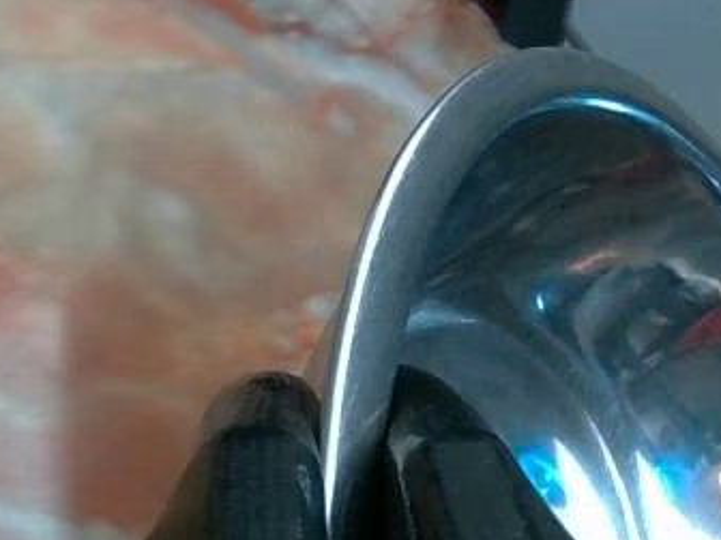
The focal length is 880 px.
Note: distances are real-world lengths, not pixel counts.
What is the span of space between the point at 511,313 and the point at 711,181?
4.5 cm

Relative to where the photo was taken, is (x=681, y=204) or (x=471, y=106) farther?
(x=681, y=204)

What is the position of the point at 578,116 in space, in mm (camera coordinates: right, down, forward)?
(33, -23, 139)

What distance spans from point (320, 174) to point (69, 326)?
162 millimetres

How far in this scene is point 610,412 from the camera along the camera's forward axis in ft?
0.63

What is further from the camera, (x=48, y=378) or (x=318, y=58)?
(x=318, y=58)

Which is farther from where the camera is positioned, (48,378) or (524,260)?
(48,378)

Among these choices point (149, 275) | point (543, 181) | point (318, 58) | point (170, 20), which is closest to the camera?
point (543, 181)

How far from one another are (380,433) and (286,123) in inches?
12.55

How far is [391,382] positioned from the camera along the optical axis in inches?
3.28

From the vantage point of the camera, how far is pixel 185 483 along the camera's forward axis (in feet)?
0.23

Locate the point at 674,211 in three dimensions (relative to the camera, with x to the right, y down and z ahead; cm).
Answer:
(6.0, -1.1, 17.6)

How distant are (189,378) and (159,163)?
10.0cm

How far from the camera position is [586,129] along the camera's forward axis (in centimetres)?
14.4

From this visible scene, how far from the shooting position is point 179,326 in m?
0.26

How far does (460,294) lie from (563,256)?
0.02m

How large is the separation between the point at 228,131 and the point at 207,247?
7.9cm

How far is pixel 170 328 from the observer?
0.832 feet

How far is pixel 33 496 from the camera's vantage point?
18.8 cm

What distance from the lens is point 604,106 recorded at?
14.3 cm

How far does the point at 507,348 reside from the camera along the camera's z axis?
177 millimetres

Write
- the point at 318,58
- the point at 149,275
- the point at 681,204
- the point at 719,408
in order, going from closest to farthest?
1. the point at 681,204
2. the point at 719,408
3. the point at 149,275
4. the point at 318,58

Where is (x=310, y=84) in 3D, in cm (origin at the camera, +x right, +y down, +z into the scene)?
(-2.5, -8.8, 42.9)
